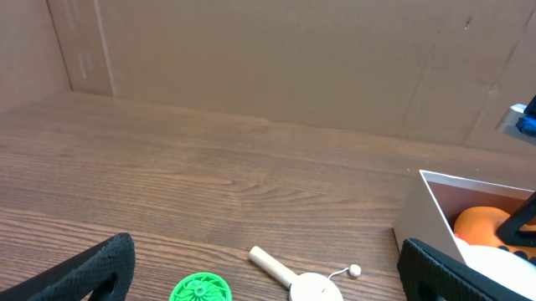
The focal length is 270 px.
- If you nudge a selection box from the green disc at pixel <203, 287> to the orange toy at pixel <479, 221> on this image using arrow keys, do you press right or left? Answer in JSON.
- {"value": "right"}
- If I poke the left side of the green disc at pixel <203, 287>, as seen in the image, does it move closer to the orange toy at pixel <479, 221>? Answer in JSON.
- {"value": "yes"}
